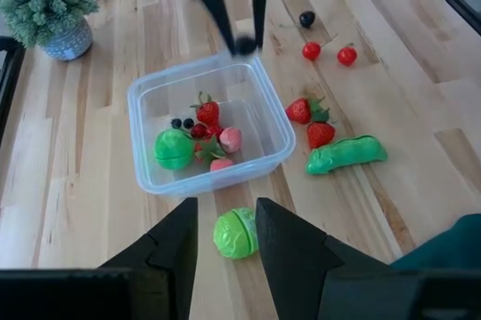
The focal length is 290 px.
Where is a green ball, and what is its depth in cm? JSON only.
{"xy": [234, 228], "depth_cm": 29.2}
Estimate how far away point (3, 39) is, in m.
0.540
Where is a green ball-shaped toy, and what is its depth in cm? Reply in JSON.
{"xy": [173, 145], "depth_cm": 34.0}
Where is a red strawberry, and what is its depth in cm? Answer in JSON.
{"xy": [320, 129], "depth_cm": 34.1}
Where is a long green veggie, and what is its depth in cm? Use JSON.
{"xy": [355, 150], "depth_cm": 32.4}
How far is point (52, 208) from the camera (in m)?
0.389
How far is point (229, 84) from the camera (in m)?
0.411
